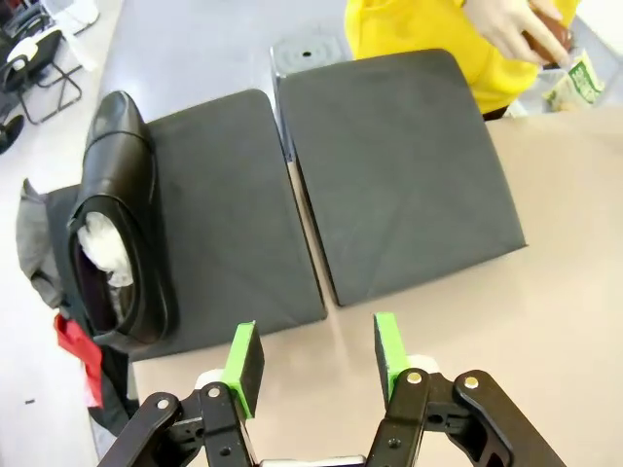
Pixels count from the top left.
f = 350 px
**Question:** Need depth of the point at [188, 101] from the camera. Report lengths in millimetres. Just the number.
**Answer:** 1693

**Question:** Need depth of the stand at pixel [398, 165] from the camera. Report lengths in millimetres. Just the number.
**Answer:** 350

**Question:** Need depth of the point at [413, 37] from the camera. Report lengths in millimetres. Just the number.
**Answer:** 384

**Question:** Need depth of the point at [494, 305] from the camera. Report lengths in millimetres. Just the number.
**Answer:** 377

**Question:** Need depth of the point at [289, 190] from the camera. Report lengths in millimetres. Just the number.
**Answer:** 344

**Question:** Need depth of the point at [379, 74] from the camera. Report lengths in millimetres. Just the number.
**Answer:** 360

